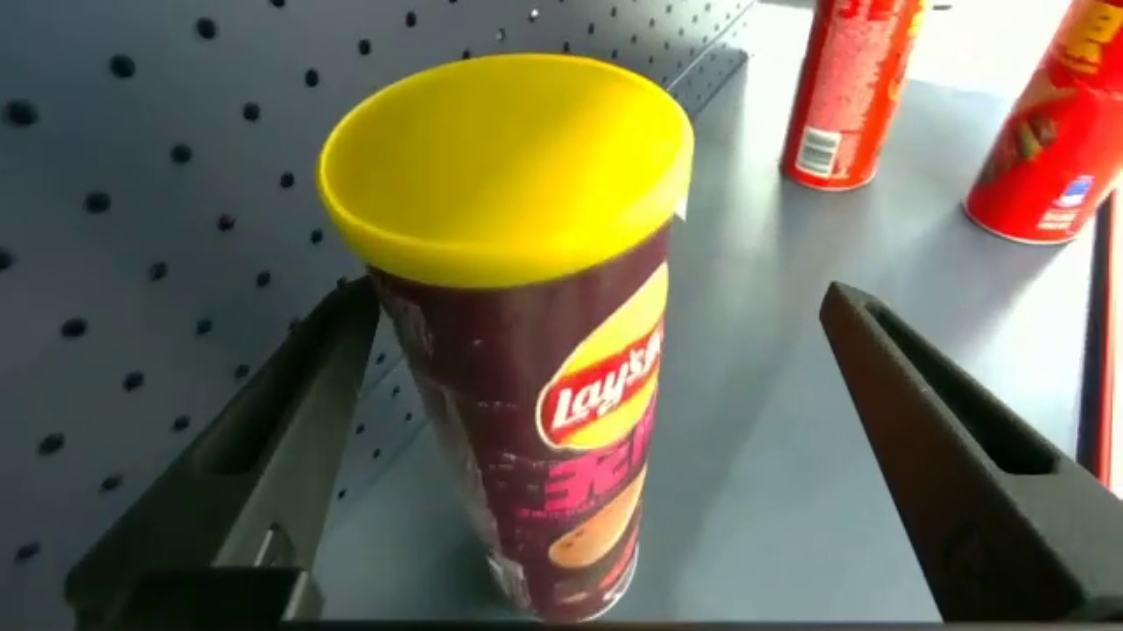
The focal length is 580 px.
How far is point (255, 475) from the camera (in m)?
0.076
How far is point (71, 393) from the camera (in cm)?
16.1
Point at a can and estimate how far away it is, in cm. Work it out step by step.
Position in the image: (864, 28)
Edges: (801, 76), (898, 102)
Size in the image = √((898 − 801)² + (102 − 76)²) = 100 px
True size ≈ 6.2 cm
Distance from the camera = focal length × true size ÷ size in the image = 580 × 6.2 ÷ 100 = 36.0 cm
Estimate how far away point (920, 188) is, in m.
0.408
